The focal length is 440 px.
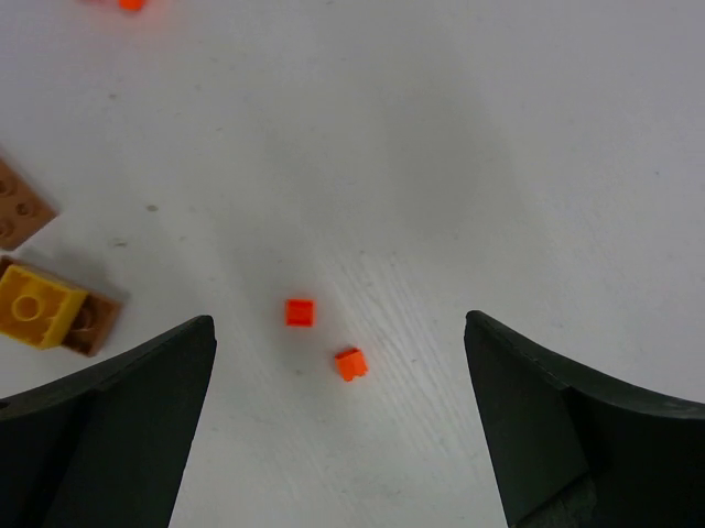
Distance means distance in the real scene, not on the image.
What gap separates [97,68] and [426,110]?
0.203 metres

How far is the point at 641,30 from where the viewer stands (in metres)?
0.324

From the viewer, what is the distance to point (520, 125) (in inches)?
11.79

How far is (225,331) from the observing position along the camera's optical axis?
0.256 metres

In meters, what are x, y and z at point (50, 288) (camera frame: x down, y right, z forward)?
(0.011, -0.153, 0.217)

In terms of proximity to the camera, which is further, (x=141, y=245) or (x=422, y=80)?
(x=422, y=80)

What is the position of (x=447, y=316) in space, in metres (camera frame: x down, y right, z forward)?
(0.032, 0.060, 0.280)

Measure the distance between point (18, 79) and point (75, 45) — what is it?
37 mm

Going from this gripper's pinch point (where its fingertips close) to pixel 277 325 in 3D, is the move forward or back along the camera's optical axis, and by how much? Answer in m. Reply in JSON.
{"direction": "forward", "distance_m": 0.112}

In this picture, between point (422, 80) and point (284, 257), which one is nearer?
point (284, 257)

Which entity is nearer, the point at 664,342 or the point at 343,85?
the point at 343,85

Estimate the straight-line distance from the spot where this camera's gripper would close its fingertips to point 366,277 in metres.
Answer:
0.125

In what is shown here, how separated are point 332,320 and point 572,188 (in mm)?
191

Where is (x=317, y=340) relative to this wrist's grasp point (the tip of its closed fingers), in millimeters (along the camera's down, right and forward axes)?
(25, -17, 116)

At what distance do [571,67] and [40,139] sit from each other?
1.144 ft

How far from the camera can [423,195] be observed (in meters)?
0.283

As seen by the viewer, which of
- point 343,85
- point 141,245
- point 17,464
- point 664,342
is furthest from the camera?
point 664,342

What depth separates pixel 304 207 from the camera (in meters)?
0.269

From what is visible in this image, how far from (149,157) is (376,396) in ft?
0.649

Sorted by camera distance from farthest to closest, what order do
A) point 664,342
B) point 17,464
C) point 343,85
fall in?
point 664,342
point 343,85
point 17,464

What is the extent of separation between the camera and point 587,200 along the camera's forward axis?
0.305 m

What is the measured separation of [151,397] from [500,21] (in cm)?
32.3

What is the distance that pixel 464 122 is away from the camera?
0.958 feet

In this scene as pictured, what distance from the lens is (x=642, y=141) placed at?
317 millimetres

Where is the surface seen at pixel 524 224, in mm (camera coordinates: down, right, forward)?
(-29, 115, 294)

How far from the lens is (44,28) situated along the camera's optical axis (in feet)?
0.820

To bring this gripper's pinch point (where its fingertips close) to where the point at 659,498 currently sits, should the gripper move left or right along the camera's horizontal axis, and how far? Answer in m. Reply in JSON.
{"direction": "right", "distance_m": 0.047}
